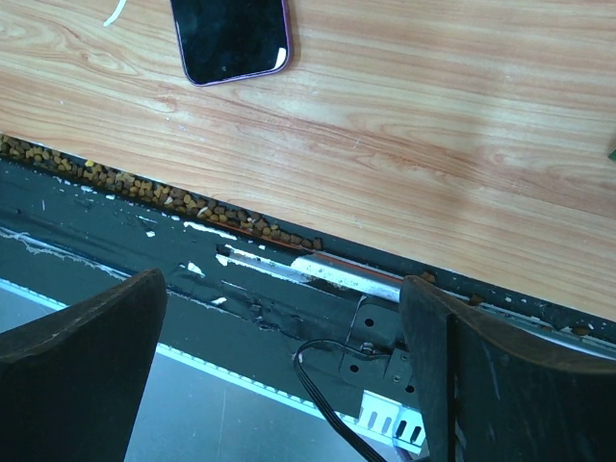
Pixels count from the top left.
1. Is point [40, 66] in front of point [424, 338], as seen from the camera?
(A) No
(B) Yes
(A) No
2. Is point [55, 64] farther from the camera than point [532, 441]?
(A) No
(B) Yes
(B) Yes
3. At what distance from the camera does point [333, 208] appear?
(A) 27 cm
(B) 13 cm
(A) 27 cm
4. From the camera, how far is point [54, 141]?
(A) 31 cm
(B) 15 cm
(A) 31 cm
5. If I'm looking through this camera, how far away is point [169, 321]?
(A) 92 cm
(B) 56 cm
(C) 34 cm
(C) 34 cm
